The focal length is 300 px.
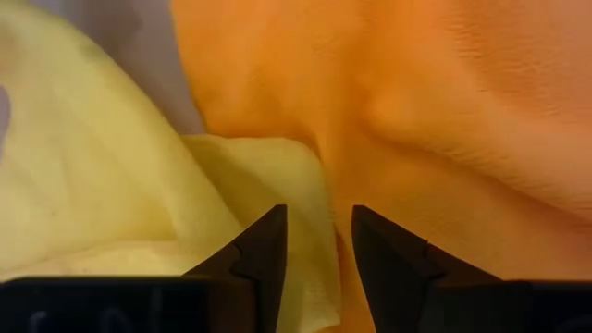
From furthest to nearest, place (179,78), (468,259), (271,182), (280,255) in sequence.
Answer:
(179,78) > (271,182) > (468,259) > (280,255)

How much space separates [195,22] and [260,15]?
39 millimetres

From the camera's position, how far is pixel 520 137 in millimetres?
96

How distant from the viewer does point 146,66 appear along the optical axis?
17.3cm

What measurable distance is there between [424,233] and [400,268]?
5.1 centimetres

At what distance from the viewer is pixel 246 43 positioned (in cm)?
14.6

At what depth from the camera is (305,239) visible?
0.13 m

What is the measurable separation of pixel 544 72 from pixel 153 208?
17.8 cm

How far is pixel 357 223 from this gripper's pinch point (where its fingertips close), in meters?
0.01

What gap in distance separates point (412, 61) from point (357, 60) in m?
0.02

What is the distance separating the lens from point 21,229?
196 mm

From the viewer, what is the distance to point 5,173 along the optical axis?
204 millimetres

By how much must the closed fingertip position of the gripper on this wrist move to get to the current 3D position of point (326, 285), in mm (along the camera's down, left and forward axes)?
(30, -2, 18)

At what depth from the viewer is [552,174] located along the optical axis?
9.2 cm

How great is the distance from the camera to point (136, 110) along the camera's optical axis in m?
0.16

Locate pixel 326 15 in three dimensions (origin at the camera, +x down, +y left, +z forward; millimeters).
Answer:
(-67, -12, 129)

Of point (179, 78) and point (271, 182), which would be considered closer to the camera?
point (271, 182)

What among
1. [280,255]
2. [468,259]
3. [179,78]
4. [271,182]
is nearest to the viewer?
[280,255]

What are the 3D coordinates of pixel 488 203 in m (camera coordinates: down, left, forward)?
(0.012, -0.069, 0.107)

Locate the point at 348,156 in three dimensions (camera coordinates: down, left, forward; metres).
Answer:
(-0.006, -0.021, 0.129)

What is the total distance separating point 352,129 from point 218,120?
6.9 cm

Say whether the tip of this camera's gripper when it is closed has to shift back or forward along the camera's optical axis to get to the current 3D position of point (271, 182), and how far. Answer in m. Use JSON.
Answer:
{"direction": "forward", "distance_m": 0.028}

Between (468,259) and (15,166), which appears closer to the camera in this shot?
(468,259)

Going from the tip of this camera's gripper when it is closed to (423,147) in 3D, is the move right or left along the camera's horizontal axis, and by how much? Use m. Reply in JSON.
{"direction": "right", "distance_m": 0.038}

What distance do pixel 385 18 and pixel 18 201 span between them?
0.25m

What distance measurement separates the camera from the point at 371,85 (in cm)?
12.4

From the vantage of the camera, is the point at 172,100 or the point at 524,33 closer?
the point at 524,33
